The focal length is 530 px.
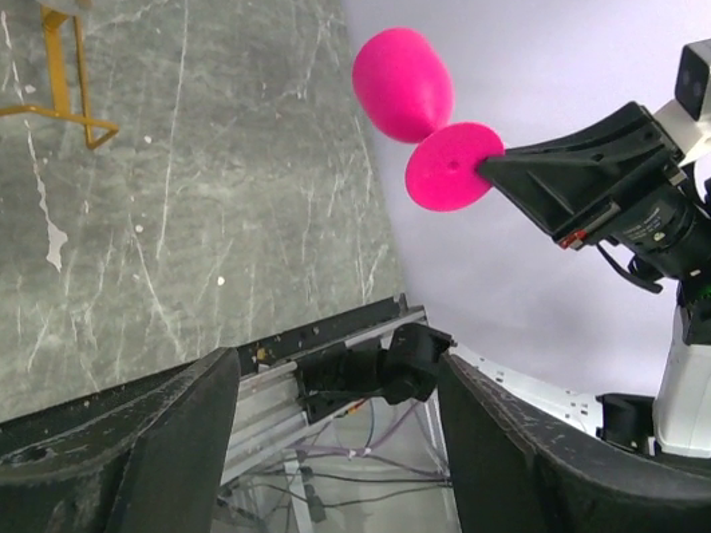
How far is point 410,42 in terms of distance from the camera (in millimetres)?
449

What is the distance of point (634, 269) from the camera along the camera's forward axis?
46.4 centimetres

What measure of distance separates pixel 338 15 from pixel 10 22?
0.61 m

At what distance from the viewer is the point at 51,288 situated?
0.40m

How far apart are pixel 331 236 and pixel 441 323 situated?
0.30 meters

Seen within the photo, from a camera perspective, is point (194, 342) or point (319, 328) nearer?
point (194, 342)

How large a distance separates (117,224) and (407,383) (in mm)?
352

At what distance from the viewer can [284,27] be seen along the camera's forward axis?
0.76m

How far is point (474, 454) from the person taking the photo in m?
0.11

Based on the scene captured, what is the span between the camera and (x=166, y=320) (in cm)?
49.1

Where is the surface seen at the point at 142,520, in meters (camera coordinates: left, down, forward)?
(0.034, 0.040, 0.080)

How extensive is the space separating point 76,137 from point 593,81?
0.70 meters

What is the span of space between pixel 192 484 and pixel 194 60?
0.58 m

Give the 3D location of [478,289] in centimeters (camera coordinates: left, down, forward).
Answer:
(-21.0, 4.1, 90.0)

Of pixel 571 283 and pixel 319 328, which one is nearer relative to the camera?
pixel 319 328

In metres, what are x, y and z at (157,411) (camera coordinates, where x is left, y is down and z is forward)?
(0.037, 0.027, 0.096)

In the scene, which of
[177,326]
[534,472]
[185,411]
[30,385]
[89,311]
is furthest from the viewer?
[177,326]

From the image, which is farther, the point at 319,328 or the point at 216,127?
the point at 319,328

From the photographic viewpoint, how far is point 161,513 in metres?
0.09

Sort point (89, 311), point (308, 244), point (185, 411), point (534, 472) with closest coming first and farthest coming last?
point (534, 472)
point (185, 411)
point (89, 311)
point (308, 244)

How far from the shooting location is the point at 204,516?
11.6 centimetres

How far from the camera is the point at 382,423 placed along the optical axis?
864 mm

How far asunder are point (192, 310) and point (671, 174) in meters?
0.42
